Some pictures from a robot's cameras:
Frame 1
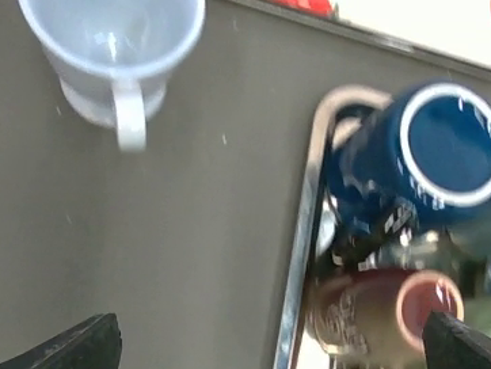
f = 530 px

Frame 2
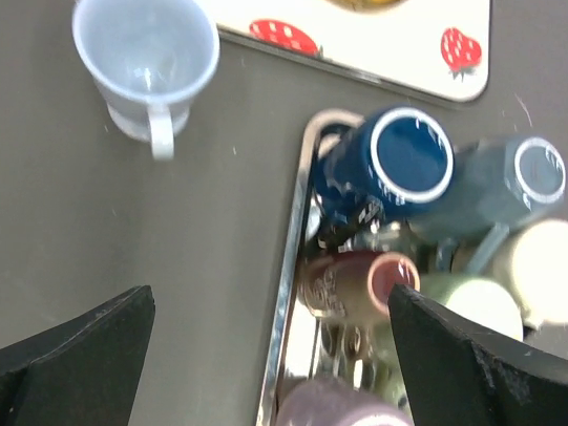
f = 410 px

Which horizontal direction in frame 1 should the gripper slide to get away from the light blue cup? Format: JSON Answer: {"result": "right"}
